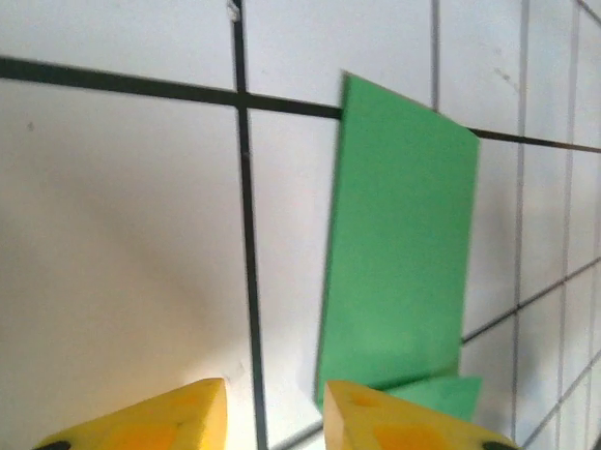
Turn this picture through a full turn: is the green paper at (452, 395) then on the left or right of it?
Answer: right
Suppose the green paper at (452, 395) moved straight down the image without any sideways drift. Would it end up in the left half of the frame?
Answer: no
